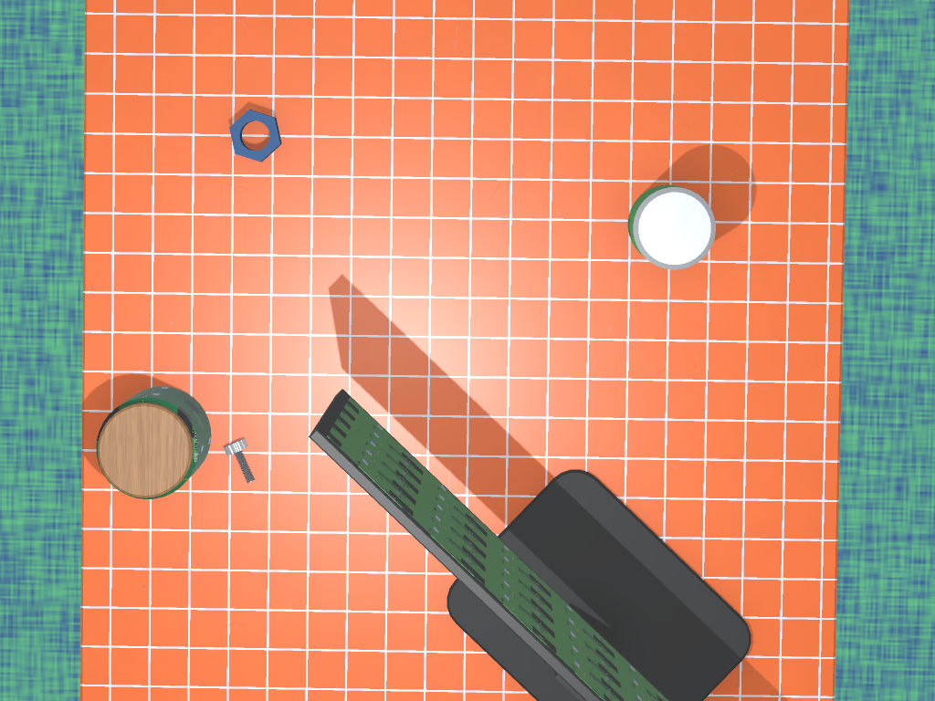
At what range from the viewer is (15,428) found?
3.682 metres

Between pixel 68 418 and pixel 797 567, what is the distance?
1.162 m

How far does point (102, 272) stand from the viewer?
2.766 meters

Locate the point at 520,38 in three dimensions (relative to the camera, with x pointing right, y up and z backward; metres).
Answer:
(0.044, 0.259, -2.749)

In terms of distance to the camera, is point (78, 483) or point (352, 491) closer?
point (352, 491)

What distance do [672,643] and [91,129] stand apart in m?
0.649

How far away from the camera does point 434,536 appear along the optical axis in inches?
90.25

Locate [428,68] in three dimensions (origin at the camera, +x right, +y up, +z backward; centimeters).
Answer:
(-3.2, 23.4, -275.2)

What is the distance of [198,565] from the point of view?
9.124ft

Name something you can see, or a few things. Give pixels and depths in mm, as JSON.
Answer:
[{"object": "monitor", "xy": [572, 560], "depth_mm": 2767}, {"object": "jar", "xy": [153, 443], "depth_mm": 2631}]

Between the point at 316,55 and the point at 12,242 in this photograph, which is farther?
the point at 12,242

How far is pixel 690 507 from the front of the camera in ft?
9.098

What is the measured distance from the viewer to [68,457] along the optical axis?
3.683 meters

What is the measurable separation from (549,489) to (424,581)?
0.432 ft

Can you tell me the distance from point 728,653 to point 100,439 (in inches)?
22.03

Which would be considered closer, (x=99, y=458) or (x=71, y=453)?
(x=99, y=458)

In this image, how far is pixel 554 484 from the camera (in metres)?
2.763

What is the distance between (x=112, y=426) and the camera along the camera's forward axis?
263.0 cm
